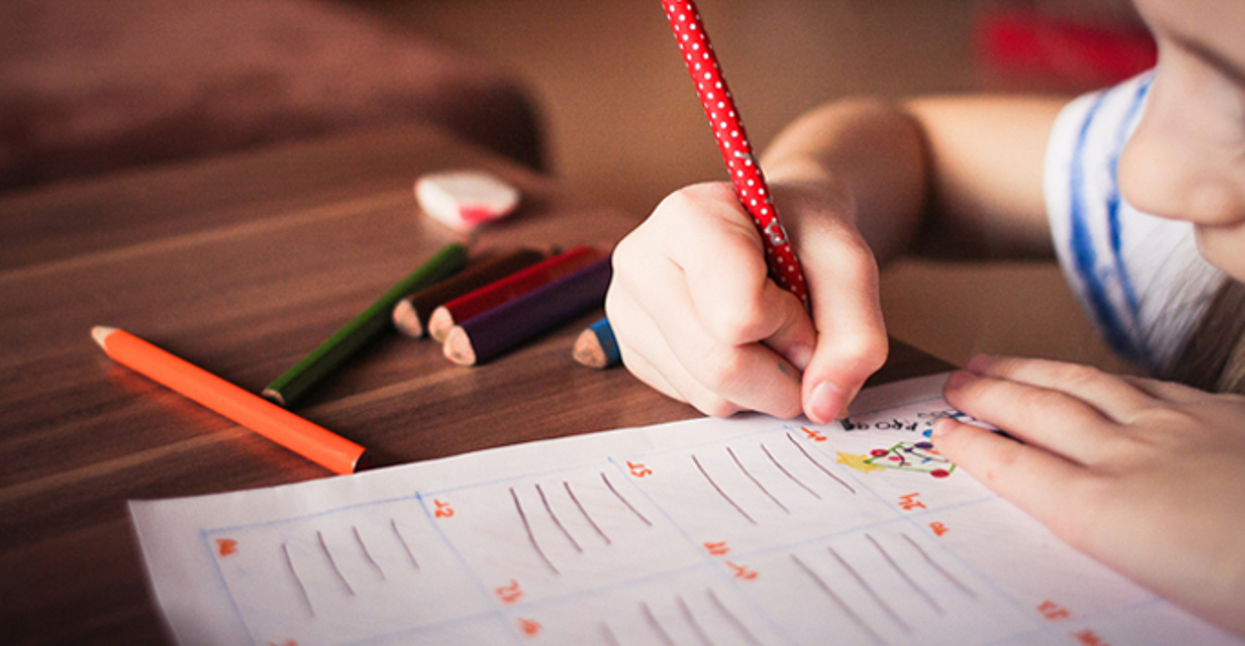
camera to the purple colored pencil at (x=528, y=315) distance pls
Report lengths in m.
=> 0.379 metres
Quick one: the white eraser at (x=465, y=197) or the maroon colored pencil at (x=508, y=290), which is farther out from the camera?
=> The white eraser
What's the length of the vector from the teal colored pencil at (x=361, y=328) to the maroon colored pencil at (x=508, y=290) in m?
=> 0.048 metres
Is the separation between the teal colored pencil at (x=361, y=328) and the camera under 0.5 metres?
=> Yes
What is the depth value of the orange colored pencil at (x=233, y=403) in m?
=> 0.335 metres
